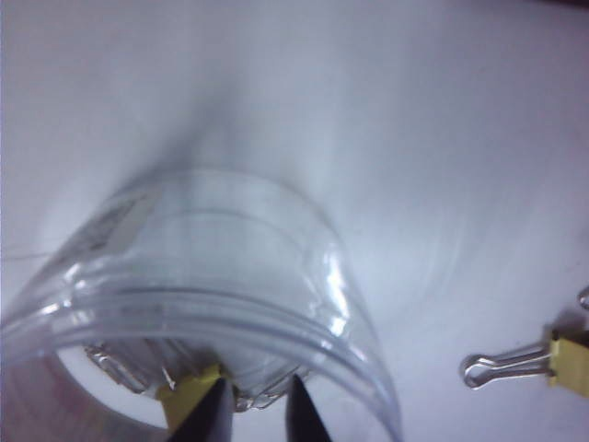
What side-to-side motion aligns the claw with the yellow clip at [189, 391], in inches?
Left: 1.2 in
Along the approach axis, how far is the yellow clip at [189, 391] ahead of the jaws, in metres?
Around 0.037 m
